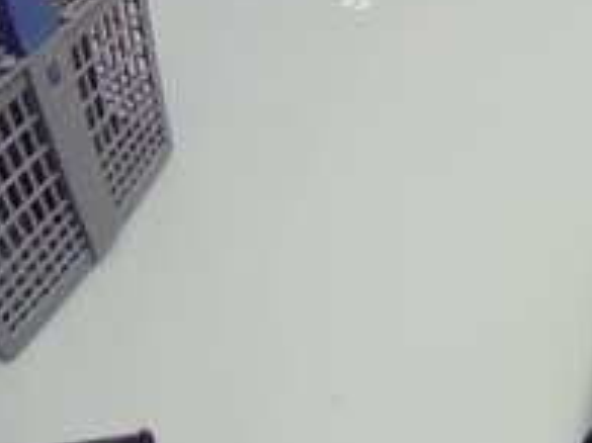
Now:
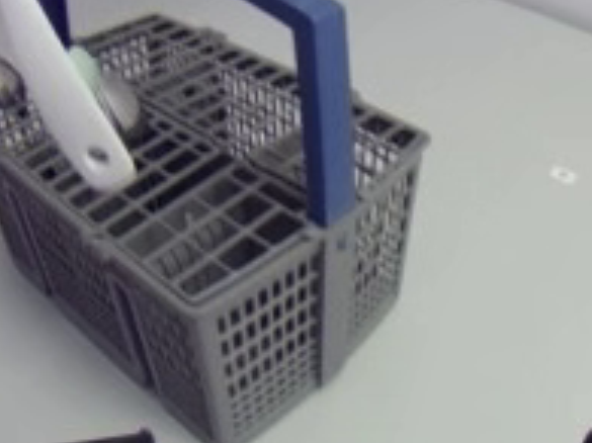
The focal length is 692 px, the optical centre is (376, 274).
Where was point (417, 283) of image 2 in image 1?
[195, 135]
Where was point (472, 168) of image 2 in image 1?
[255, 14]
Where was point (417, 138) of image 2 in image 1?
out of view
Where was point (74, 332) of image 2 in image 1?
out of view
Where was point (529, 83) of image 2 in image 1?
out of view
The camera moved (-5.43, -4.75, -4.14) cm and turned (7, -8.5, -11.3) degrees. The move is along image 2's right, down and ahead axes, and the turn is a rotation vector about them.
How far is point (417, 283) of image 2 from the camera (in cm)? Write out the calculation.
Same point in image 1: (195, 135)
Lens distortion: too large to triangulate
Depth ≈ 41.8 cm
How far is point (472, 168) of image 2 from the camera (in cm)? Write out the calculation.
Same point in image 1: (255, 14)
Lens distortion: too large to triangulate
Depth ≈ 50.0 cm
